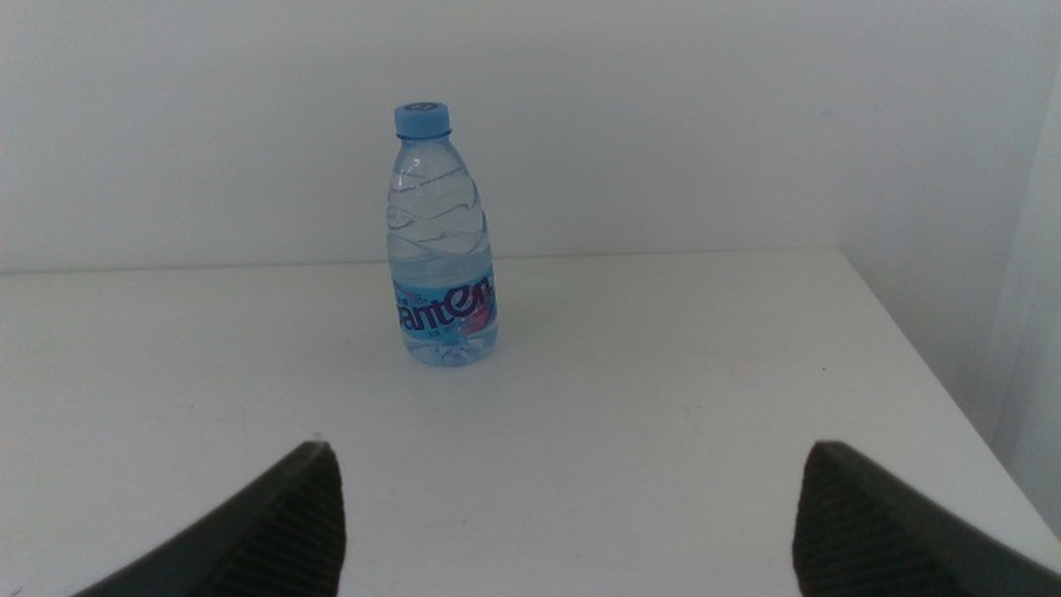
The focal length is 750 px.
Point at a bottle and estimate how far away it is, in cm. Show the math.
Pixel: (436, 218)
Opposite edges: (418, 104), (455, 365)
Size in pixels = sqrt((455 - 418)^2 + (365 - 104)^2) = 264 px
Physical size ≈ 16.7 cm
Distance from the camera = focal length * physical size / size in pixels = 750 * 16.7 / 264 = 47.4 cm
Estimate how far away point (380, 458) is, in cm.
41.4
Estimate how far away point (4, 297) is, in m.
0.640
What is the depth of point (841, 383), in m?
0.463
